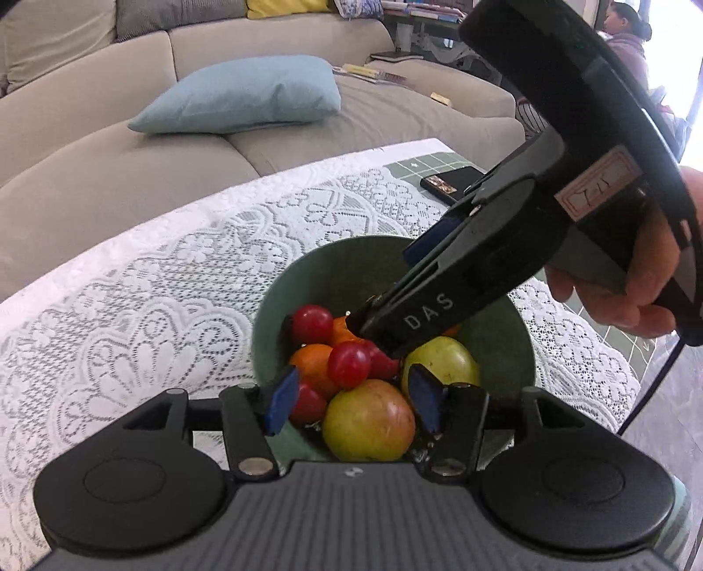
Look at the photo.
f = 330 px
- estimated width of the red tomato seen at (x=350, y=361) (m): 0.03
- d(the orange seen at (x=311, y=357), the green bowl seen at (x=340, y=274)) (m): 0.08
- straight-line distance the light blue cushion seen at (x=247, y=94) to the red tomato seen at (x=350, y=361) (m): 0.59
